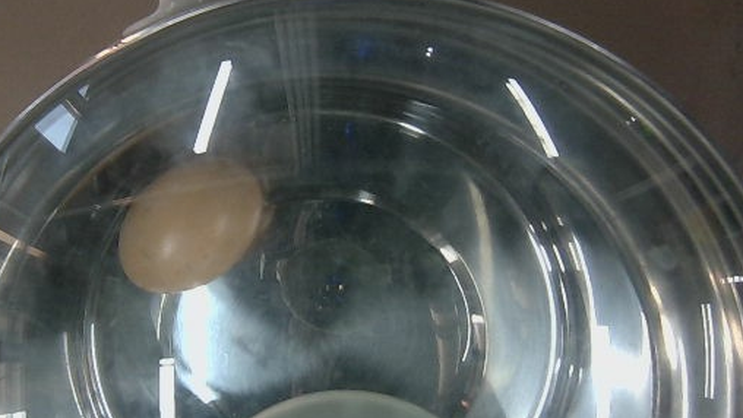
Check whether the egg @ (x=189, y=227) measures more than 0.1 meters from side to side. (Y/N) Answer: N
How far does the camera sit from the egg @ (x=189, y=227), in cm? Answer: 22.3 centimeters
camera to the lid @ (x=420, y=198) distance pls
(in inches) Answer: 9.4 inches
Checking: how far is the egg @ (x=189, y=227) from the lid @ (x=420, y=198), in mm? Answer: 81 millimeters
